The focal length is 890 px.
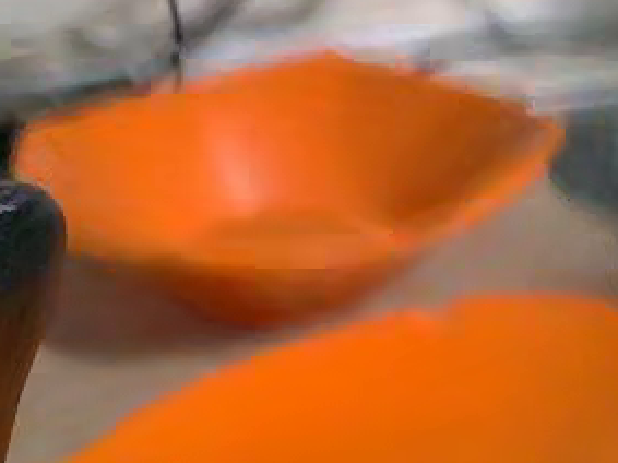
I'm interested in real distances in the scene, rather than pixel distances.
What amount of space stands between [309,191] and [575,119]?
6.66 inches

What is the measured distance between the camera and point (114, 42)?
0.495m

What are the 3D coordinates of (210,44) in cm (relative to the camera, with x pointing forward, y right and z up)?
(52.1, -5.9, 11.2)

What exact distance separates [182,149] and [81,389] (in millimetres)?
127

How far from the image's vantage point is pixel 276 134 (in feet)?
1.290

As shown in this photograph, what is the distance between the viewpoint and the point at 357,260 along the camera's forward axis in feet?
0.855

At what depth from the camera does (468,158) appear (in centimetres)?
34.6

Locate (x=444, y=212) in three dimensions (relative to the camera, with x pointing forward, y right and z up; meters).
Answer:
(0.274, 0.041, 0.006)

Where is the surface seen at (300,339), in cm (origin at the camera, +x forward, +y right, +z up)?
(28.9, -0.3, -3.5)

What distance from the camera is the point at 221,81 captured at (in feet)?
1.292

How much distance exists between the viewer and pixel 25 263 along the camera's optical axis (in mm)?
91

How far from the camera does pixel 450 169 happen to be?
35.3 cm

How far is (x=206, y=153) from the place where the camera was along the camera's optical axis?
0.385 meters

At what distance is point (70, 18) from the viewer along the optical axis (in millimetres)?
496
